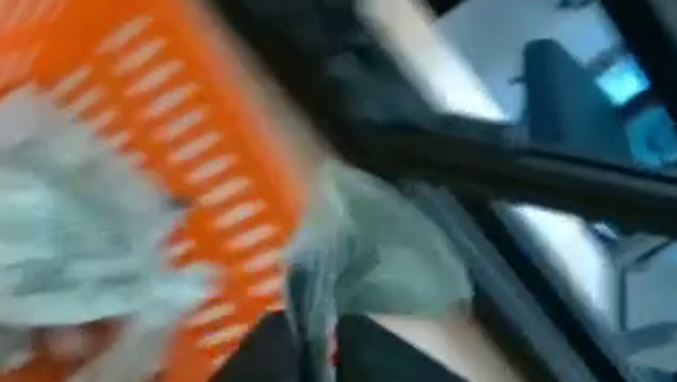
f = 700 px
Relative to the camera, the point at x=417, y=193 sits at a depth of 0.325 m.
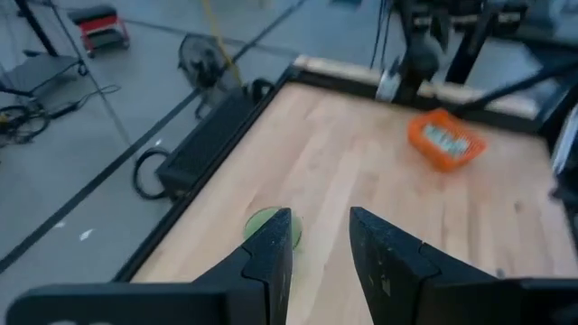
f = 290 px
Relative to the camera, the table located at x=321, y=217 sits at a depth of 0.592 m.
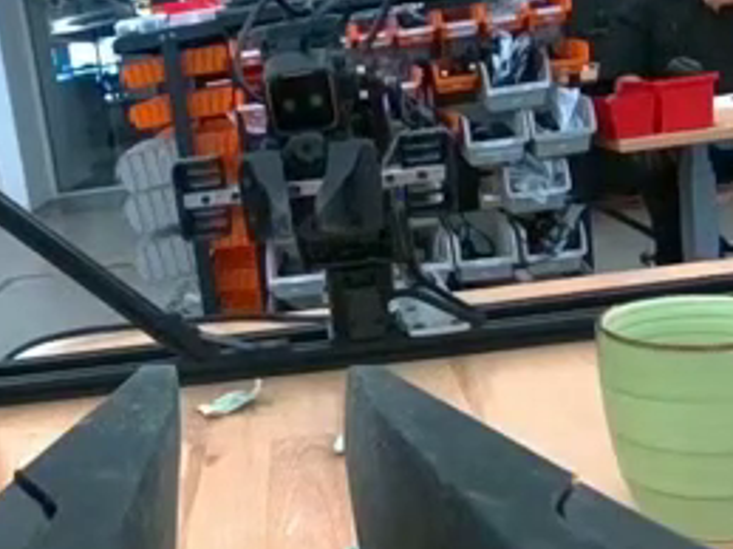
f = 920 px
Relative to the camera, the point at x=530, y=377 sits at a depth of 0.728 m.
